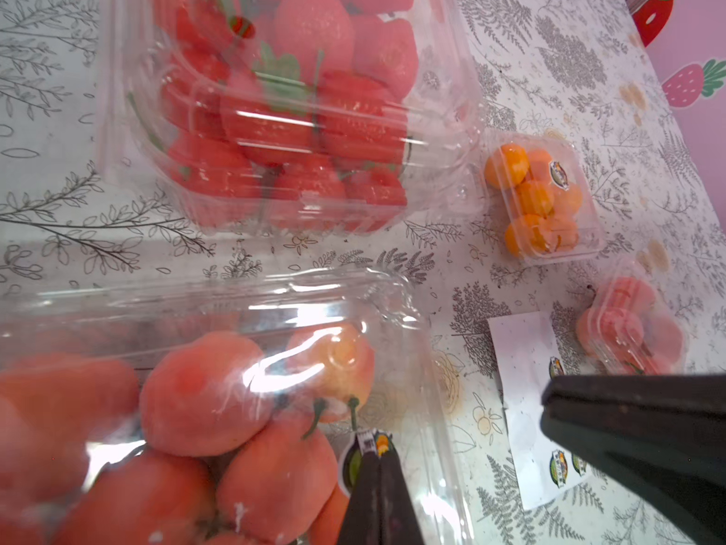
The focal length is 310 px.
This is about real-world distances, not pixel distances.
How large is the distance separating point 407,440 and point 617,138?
45.5cm

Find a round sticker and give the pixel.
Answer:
(355, 464)

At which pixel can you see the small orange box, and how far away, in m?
(539, 197), 0.238 m

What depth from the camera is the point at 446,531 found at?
16.6 cm

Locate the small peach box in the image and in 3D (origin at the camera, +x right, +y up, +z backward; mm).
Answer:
(629,324), at (207, -38, -227)

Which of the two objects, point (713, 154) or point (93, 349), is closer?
point (93, 349)

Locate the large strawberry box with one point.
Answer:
(284,116)

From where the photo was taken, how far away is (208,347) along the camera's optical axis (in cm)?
11.8

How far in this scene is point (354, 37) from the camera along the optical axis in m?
0.16

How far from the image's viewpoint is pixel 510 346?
22.0 centimetres

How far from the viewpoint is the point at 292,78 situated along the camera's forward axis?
0.14 m

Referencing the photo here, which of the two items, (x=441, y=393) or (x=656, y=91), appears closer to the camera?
(x=441, y=393)

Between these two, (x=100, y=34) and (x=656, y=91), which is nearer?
(x=100, y=34)

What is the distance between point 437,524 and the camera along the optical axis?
16.5 cm

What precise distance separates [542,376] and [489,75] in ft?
0.89

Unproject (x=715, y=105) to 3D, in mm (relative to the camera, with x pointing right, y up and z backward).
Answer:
(593, 262, -497)

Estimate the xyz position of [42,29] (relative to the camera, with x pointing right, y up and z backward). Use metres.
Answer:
(-0.155, 0.110, -0.167)

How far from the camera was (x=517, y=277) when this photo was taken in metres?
0.24

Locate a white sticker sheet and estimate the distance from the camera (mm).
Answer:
[524,373], 218 mm

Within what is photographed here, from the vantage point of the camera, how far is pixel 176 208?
0.16 metres

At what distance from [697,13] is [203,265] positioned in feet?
2.80

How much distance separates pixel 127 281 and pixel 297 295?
7.5 cm
